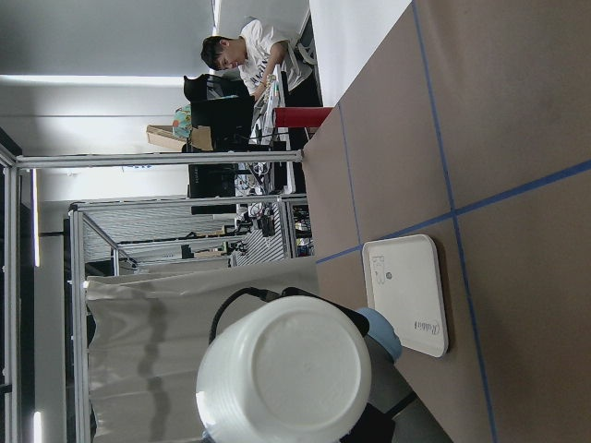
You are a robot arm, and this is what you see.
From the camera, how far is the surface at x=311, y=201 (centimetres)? Around 146.3cm.
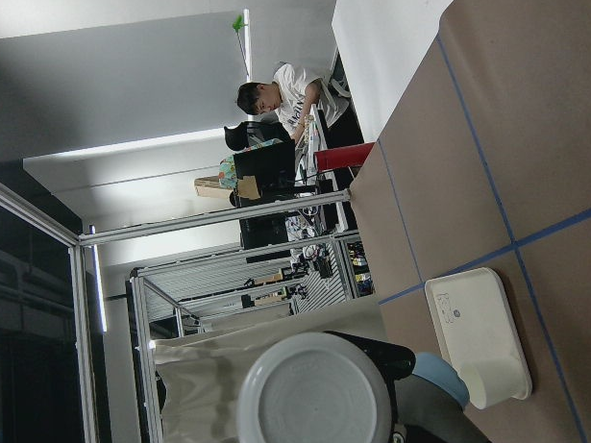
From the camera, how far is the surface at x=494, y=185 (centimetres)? Around 71.4cm.
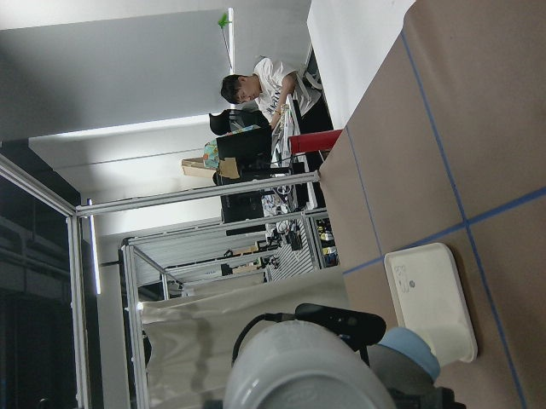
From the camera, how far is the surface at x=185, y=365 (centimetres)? Around 186.5cm.
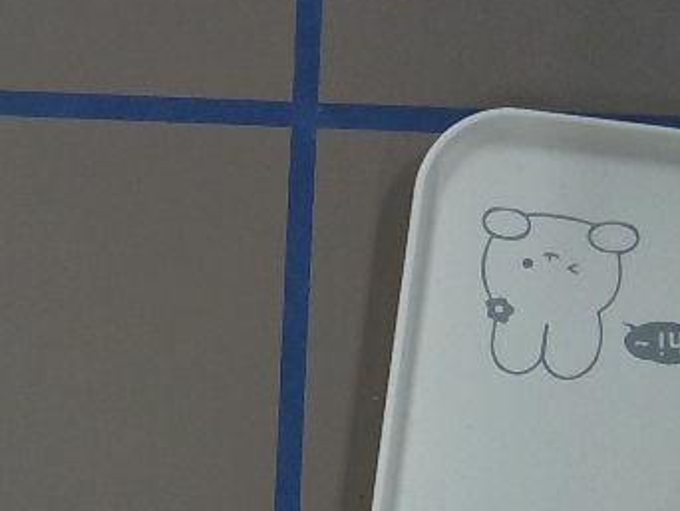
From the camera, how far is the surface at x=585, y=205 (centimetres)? Around 37.0cm.
